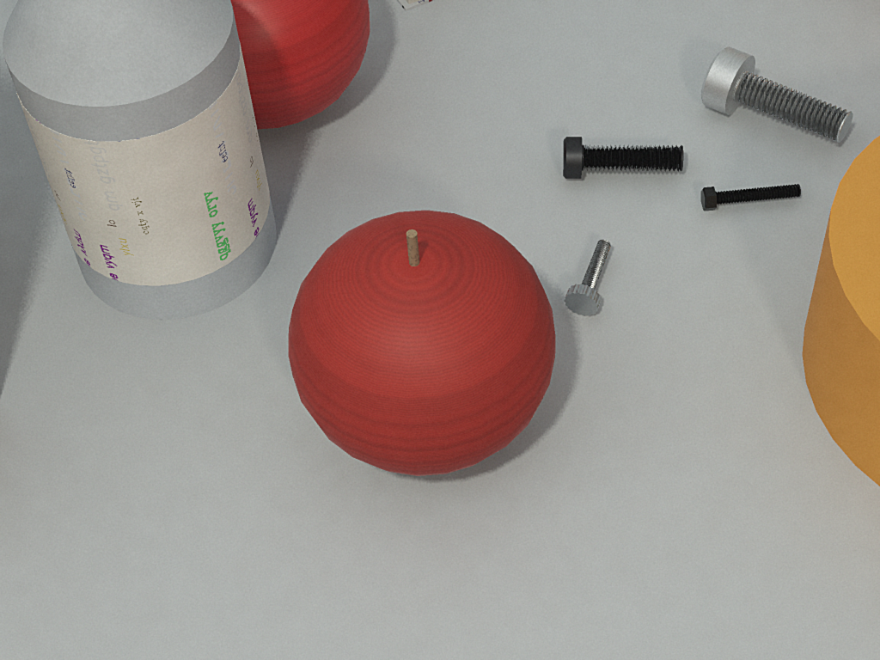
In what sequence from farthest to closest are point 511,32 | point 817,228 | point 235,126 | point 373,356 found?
point 511,32 → point 817,228 → point 235,126 → point 373,356

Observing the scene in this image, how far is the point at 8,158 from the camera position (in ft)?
1.560

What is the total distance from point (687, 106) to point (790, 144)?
3.4cm

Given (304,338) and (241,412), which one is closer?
(304,338)

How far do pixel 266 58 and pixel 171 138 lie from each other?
6.3 centimetres

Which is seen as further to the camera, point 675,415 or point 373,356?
point 675,415

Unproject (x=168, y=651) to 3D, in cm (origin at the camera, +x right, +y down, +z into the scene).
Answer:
(-6.5, 7.7, 36.9)

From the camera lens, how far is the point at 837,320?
1.226 feet

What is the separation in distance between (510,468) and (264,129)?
146mm

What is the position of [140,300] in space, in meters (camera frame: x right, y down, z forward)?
(-0.083, -0.008, 0.427)

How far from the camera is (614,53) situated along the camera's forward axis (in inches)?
19.34

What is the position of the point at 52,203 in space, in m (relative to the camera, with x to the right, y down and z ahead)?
(-0.116, -0.038, 0.463)

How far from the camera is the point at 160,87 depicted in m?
0.369

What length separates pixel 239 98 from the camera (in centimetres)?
39.6

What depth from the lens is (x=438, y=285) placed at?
35.7cm

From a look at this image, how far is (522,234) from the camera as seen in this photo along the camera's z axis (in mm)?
446

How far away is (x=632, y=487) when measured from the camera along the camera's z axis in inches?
15.40

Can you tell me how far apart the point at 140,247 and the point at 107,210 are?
0.015 m

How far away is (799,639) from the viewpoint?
36.3 centimetres

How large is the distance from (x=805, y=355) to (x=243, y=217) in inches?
6.11

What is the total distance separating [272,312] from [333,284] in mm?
72

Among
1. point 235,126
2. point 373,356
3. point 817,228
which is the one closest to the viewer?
point 373,356

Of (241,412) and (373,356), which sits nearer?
(373,356)
